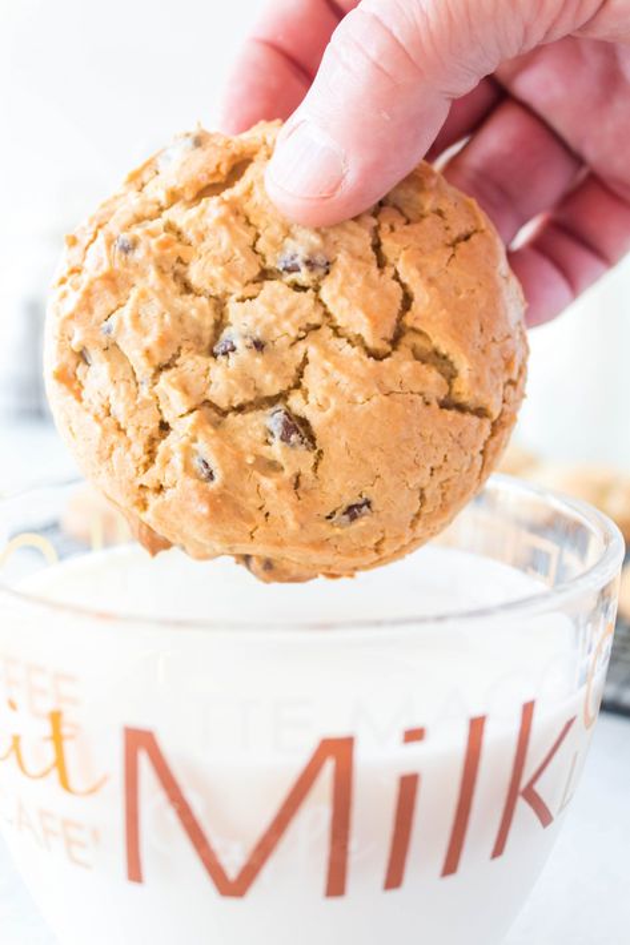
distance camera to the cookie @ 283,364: 30.6 cm
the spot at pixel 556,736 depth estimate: 30.8 cm
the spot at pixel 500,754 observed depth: 29.9 cm
